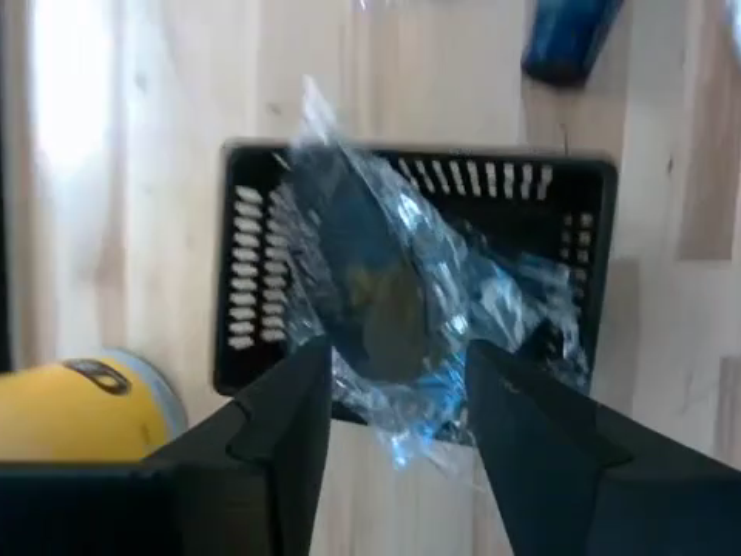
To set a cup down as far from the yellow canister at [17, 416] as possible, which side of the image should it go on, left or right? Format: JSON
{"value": "right"}
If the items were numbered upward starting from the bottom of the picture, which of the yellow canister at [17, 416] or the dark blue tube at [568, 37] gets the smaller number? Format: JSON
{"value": "the yellow canister"}
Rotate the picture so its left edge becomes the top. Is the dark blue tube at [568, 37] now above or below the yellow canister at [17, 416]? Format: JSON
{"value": "below"}
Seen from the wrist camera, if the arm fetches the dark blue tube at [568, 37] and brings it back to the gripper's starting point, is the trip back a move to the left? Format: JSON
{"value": "yes"}
